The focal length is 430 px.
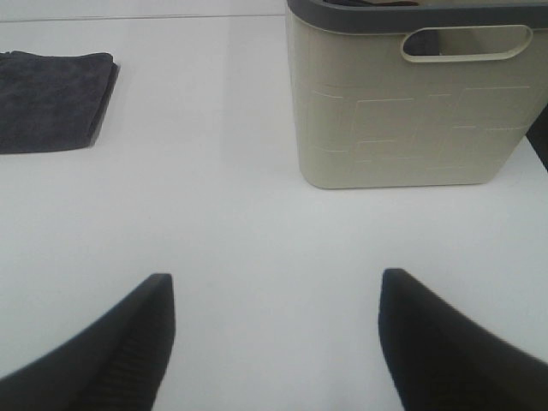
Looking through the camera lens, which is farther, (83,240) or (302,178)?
(302,178)

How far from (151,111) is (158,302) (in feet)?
1.58

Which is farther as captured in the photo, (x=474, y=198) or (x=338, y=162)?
(x=474, y=198)

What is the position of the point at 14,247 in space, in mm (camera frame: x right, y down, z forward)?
(-251, 55, 417)

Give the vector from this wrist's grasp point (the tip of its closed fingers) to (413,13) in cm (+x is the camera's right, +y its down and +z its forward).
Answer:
(9.4, -15.2, 17.3)

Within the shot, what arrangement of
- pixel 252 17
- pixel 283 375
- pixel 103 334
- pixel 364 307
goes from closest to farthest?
pixel 103 334 → pixel 283 375 → pixel 364 307 → pixel 252 17

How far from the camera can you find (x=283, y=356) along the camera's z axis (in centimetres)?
35.4

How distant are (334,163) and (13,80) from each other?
1.421 feet

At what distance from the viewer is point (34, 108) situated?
0.53 m

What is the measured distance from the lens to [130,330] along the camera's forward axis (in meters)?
0.09

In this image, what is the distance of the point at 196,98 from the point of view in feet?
1.85

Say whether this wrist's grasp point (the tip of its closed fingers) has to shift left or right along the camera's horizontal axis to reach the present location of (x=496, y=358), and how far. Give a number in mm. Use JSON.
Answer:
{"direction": "right", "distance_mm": 38}

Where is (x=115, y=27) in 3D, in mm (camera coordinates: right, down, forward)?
(-248, -254, 673)

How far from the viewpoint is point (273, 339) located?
36.2 cm

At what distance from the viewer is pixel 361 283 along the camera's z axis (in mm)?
396

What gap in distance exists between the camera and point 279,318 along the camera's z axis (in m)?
0.37

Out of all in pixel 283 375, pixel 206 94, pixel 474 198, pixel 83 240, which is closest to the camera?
pixel 283 375

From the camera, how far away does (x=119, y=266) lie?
405 millimetres

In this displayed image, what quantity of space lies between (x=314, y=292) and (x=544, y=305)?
204 mm

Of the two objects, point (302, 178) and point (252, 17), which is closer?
point (302, 178)

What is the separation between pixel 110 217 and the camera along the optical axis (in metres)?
0.44

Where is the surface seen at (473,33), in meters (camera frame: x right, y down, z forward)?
(0.198, -0.156, 0.429)

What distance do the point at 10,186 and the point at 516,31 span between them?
0.50m

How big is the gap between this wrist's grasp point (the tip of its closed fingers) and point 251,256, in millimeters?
296

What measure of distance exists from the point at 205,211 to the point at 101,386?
380mm

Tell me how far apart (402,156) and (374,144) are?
0.04 m

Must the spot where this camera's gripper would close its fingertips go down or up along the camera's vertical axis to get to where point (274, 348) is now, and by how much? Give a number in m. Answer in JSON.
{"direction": "down", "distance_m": 0.100}
